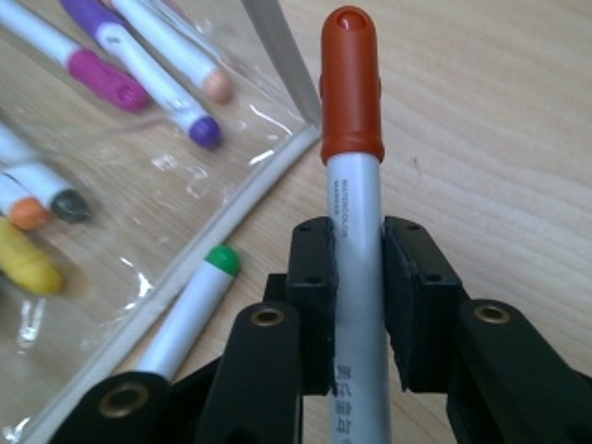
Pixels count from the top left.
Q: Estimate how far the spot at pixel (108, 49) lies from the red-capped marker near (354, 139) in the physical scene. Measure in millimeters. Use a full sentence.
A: The straight-line distance between the red-capped marker near (354, 139) and the spot at pixel (108, 49) is 170 mm.
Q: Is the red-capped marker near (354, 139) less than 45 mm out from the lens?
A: no
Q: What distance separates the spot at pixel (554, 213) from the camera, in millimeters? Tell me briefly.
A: The spot at pixel (554, 213) sits 165 mm from the camera.
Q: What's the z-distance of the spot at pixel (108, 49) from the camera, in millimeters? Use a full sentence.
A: The z-distance from the camera to the spot at pixel (108, 49) is 215 mm.
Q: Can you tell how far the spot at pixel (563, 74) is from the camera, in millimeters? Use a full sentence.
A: The image puts the spot at pixel (563, 74) at a depth of 182 mm.
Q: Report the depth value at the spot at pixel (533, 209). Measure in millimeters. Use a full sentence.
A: From the lens, the spot at pixel (533, 209) is about 167 mm away.
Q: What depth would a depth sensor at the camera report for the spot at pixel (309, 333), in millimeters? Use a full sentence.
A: The spot at pixel (309, 333) has a depth from the camera of 76 mm.
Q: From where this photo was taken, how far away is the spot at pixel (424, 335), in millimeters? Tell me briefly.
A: The depth of the spot at pixel (424, 335) is 75 mm.
